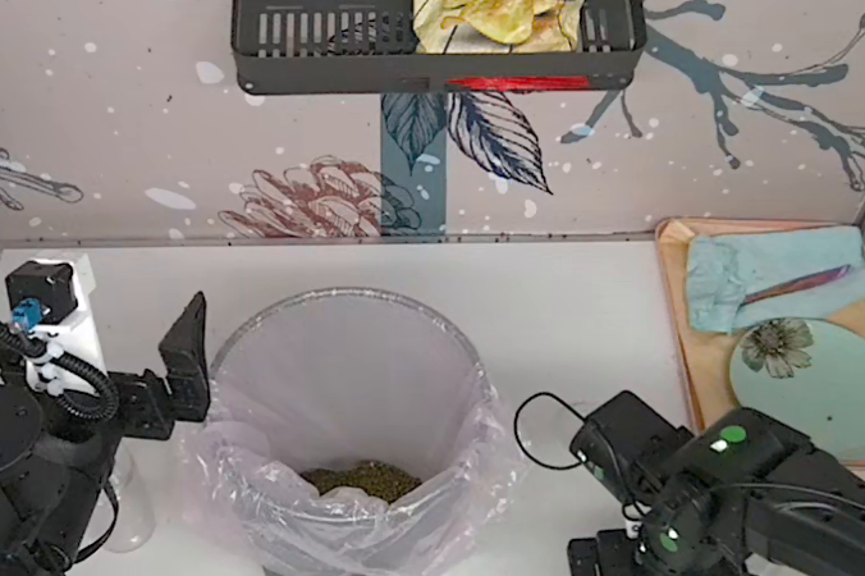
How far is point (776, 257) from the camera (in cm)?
121.1
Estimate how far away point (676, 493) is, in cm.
58.6
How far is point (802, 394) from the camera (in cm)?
106.7
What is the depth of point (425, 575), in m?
0.76
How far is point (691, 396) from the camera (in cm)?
106.5
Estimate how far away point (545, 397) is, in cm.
71.2
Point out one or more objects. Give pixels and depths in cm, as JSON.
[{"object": "iridescent pink utensil", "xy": [760, 295], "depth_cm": 116.7}, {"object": "teal folded cloth", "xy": [741, 279], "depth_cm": 118.7}, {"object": "mung beans in bin", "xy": [376, 479], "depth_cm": 99.0}]
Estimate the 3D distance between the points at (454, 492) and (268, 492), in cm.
14.1
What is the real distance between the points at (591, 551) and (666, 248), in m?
0.58
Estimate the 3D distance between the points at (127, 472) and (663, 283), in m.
0.71
